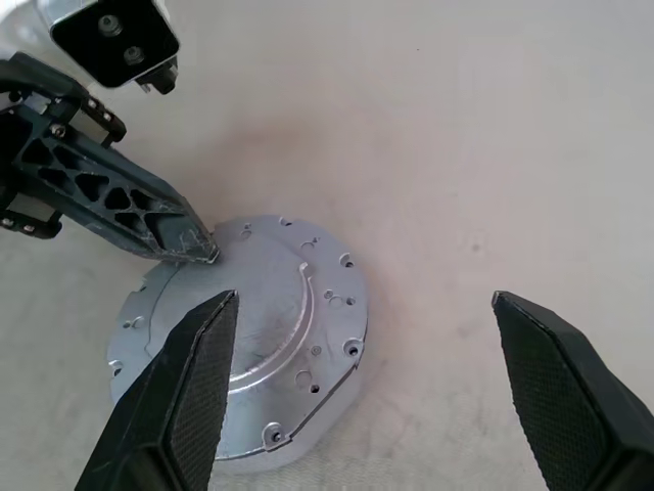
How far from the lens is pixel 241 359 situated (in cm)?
12.4

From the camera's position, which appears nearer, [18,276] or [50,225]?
[50,225]

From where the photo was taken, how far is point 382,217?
7.47 inches

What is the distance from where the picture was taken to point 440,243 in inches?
6.98

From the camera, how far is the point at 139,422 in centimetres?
6.1

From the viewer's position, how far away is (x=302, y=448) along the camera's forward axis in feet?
0.445

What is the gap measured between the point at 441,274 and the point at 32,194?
5.98 inches

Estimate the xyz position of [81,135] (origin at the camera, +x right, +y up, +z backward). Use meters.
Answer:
(-0.076, 0.034, -0.125)

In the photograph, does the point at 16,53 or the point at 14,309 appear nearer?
the point at 16,53

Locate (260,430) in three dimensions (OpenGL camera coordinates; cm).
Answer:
(-1.8, -5.5, -11.7)

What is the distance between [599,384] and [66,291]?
0.215 meters

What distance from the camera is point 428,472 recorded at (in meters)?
0.131

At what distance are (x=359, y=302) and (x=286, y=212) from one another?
0.257 ft

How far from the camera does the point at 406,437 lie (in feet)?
0.453

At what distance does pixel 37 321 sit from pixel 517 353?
0.674 ft

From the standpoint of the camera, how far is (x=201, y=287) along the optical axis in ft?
0.461

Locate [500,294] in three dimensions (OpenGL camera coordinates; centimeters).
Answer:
(4.4, -1.2, -10.0)

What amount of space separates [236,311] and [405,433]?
0.261 feet

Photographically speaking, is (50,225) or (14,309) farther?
(14,309)

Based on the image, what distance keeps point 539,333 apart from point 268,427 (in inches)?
3.11

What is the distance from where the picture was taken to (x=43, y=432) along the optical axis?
15.6 centimetres
